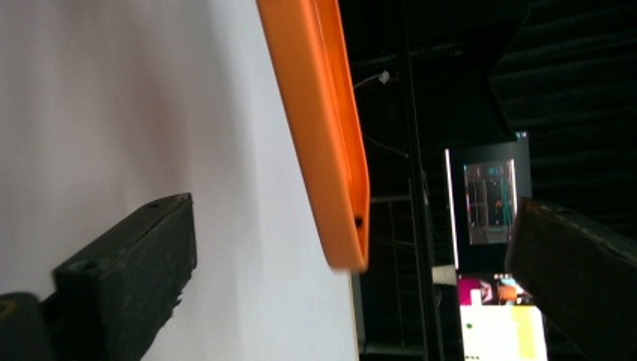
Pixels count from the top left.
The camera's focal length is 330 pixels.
The camera is separated from pixel (269, 327) by 0.23 m.
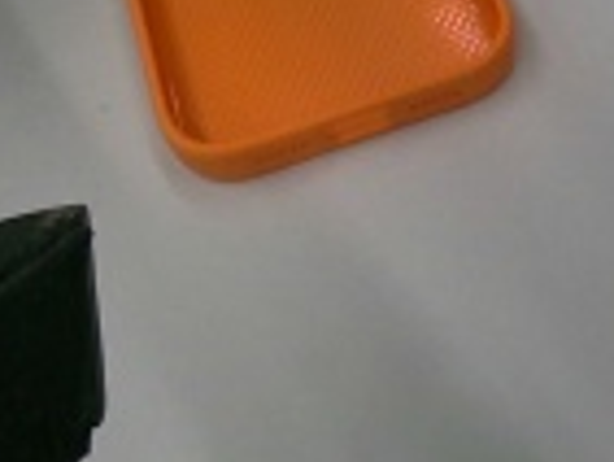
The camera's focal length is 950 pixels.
The camera is separated from pixel (398, 154) by 0.19 m.
